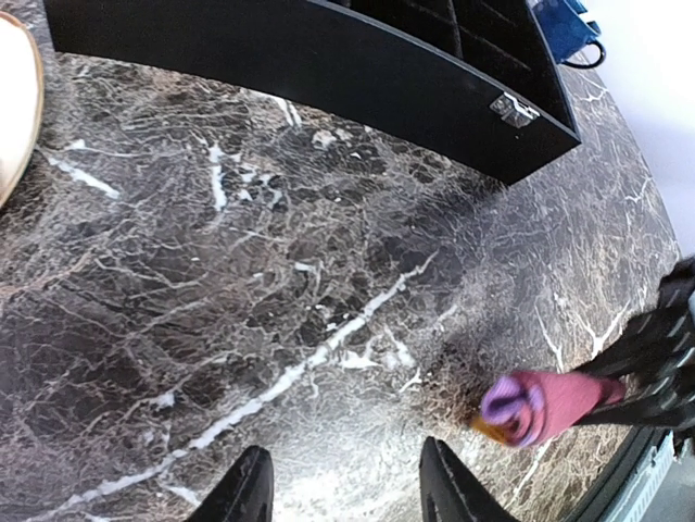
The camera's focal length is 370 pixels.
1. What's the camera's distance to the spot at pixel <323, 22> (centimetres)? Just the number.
15.8
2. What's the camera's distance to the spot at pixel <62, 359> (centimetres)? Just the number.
13.3
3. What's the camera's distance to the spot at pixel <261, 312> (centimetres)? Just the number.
17.7
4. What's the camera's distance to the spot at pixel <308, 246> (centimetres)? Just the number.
19.6
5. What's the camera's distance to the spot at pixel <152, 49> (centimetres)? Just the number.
17.4
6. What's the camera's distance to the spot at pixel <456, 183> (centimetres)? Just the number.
25.3
